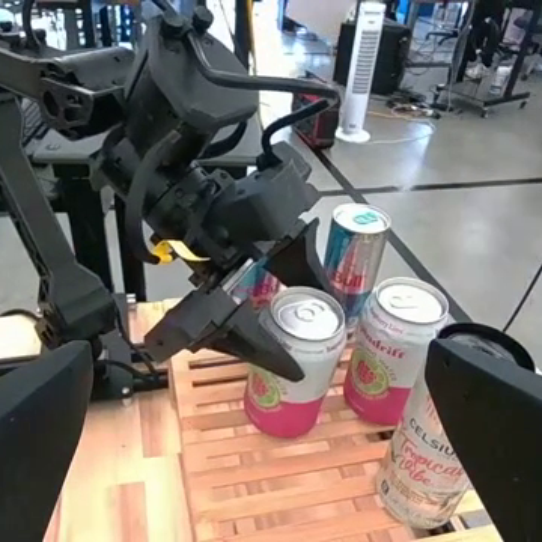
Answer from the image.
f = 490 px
Compared with the pink-labelled can @ x=301, y=318, the jaws are further to the left in the image.
Along the image's vertical axis, the pink-labelled can @ x=301, y=318 is displaced from the blue-and-red can @ x=362, y=223 in this direction: down.
The gripper lines up with the blue-and-red can @ x=362, y=223 by moving to the right.
